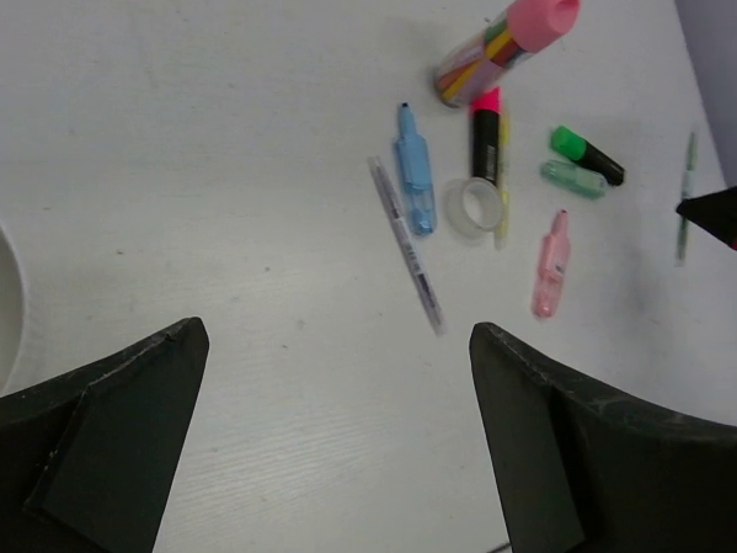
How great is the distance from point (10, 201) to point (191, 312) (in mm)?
121

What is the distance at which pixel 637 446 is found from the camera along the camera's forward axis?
0.062 m

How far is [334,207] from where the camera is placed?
37.3 cm

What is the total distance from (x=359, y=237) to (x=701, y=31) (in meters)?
0.686

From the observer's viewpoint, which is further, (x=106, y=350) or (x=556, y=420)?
(x=106, y=350)

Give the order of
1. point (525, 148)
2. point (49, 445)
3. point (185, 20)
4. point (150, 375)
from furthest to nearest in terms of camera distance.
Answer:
point (525, 148) > point (185, 20) > point (150, 375) > point (49, 445)

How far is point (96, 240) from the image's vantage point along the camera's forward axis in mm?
289

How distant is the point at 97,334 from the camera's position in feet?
0.921

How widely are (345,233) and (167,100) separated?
156 mm

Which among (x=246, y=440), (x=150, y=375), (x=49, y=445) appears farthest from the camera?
(x=246, y=440)

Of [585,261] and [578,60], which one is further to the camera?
[578,60]

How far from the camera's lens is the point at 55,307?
0.273m

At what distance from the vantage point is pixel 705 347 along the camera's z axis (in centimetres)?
58.1

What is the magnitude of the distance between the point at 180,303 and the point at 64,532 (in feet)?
0.789

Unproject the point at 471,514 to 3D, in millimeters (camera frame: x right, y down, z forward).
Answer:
(82, 189, 385)

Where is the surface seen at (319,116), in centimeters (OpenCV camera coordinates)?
(-3.9, -12.6, 38.0)

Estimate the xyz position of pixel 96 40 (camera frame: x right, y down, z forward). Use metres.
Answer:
(-0.179, -0.155, 0.309)

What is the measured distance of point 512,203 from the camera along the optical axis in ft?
1.531

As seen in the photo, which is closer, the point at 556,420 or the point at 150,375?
the point at 556,420

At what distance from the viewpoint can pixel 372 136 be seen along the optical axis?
401 mm

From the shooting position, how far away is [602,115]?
563 millimetres

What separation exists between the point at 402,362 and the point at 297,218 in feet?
0.451

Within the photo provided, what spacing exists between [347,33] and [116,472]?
0.398 meters
